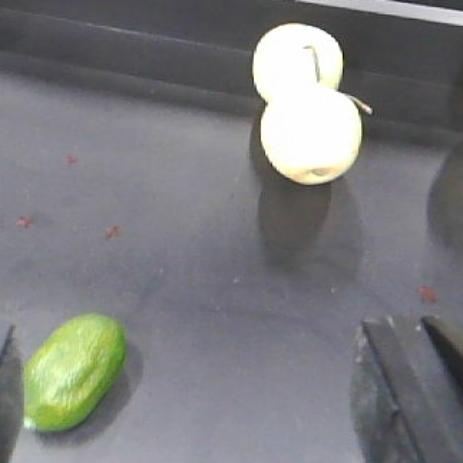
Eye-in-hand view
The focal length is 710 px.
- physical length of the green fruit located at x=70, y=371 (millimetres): 85
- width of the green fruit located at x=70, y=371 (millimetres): 50
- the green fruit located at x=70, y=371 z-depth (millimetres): 443
